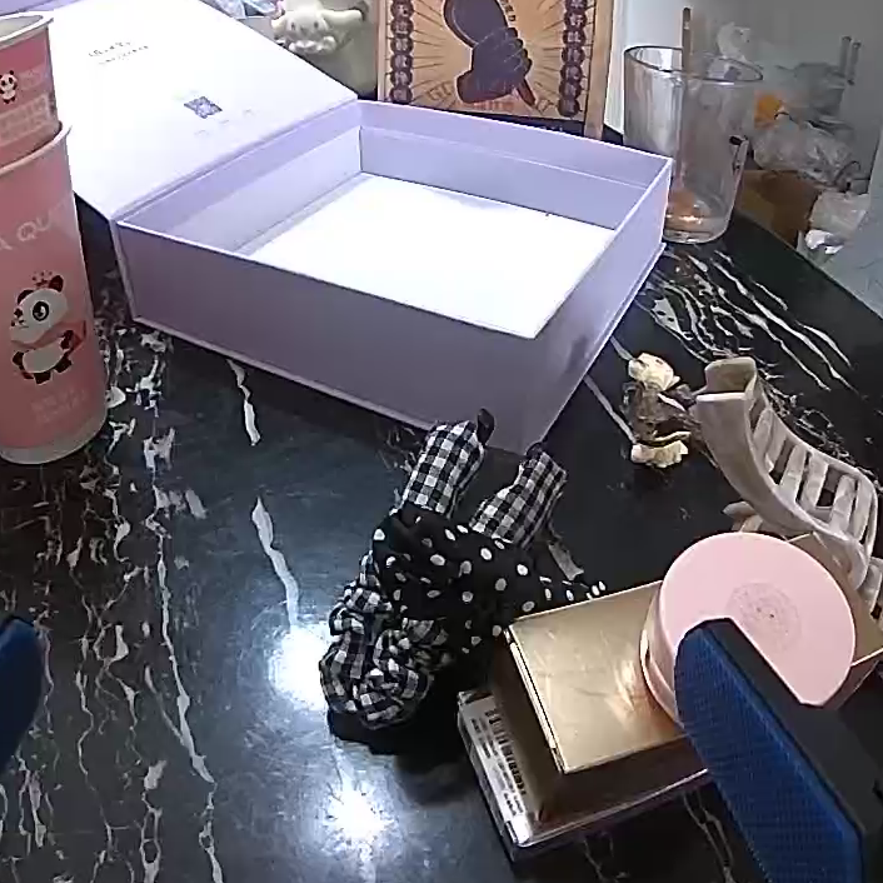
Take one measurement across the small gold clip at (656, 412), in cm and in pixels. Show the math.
Real span ≈ 4.7 cm
Endpoints: (650, 354), (663, 473)
Span in the image = sqrt((663 - 650)^2 + (473 - 354)^2) = 120 px
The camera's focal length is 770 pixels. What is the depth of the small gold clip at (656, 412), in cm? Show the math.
Distance from the camera = focal length * real span / span in the image = 770 * 4.7 / 120 = 30.2 cm
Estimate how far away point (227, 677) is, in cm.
22.9
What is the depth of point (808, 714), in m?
0.077
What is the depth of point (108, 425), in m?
0.330
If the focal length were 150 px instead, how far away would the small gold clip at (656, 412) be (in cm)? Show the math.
Distance from the camera = focal length * real span / span in the image = 150 * 4.7 / 120 = 5.9 cm
